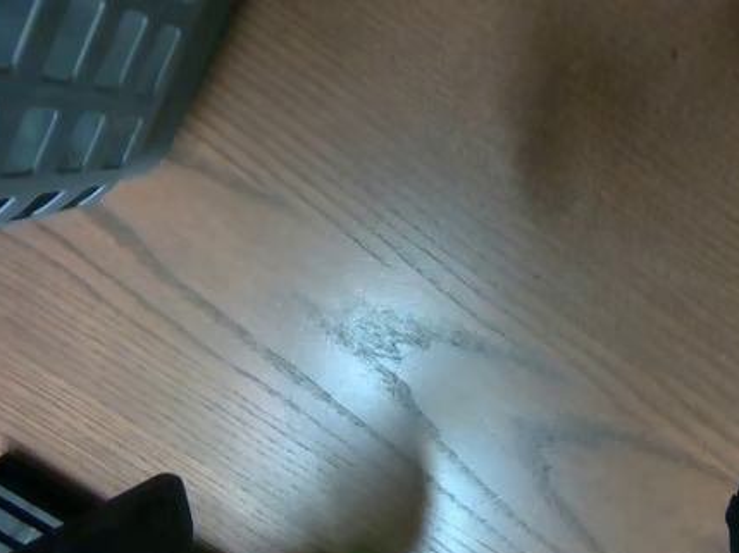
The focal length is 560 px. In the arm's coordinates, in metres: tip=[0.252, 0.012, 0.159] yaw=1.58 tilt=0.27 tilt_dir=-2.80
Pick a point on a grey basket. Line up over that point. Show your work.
Grey basket: at (49, 83)
Going straight down, the gripper lands at: (485, 312)
Offset right in the picture ≈ -0.121 m
Offset up in the picture ≈ 0.083 m
Picture right, in the arm's axes = (cos(yaw), sin(yaw)) = (cos(1.58), sin(1.58)) = (-0.009, 1.000)
Picture up, in the arm's axes = (-sin(yaw), cos(yaw)) = (-1.000, -0.009)
Move = offset right · picture right + offset up · picture up = -0.121 · (-0.009, 1.000) + 0.083 · (-1.000, -0.009) = (-0.082, -0.122) m
Target = tip + move = (0.252, 0.012) + (-0.082, -0.122) = (0.170, -0.110) m
Distance to move = √((-0.082)² + (-0.122)²) = 0.147 m
Already lined up (within 0.02 m)? 0.147 ≥ 0.02, so no
